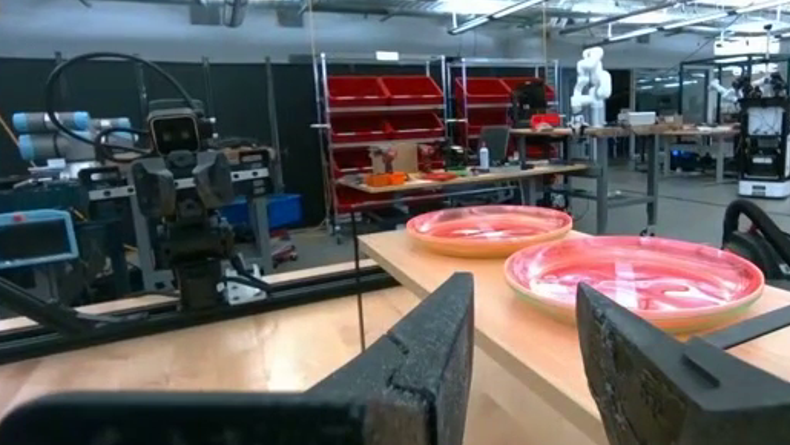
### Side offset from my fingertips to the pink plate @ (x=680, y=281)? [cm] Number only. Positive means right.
12.3

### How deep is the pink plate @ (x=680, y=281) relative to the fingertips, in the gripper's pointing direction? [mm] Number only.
183

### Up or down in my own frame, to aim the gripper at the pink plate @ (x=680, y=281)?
down

